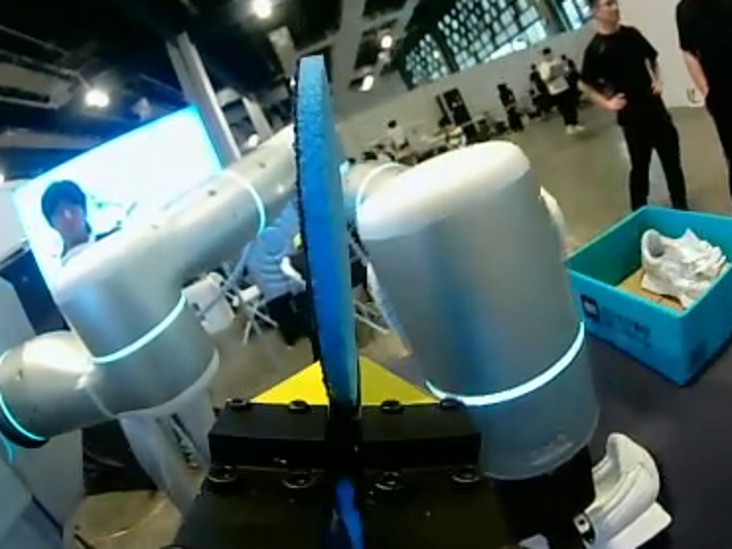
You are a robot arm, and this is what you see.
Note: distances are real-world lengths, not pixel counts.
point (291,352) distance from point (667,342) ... 3.29 metres.
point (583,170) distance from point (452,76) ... 3.33 metres.
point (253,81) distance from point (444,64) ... 3.40 metres.
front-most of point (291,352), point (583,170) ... Point (291,352).
